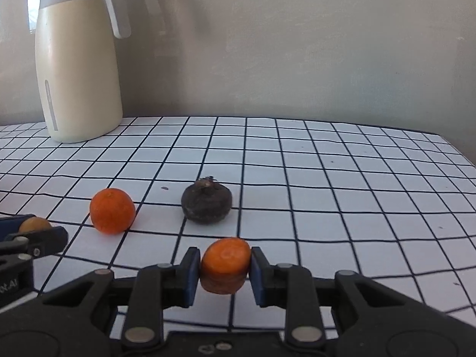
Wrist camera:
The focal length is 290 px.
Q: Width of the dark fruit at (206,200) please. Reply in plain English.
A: A gripper closing on the dark fruit at (206,200) needs an opening of about 4.3 cm.
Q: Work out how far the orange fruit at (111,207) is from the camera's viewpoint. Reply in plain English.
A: In camera coordinates, the orange fruit at (111,207) has a depth of 22.0 cm.
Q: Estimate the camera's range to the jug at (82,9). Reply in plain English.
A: In camera coordinates, the jug at (82,9) has a depth of 30.7 cm.
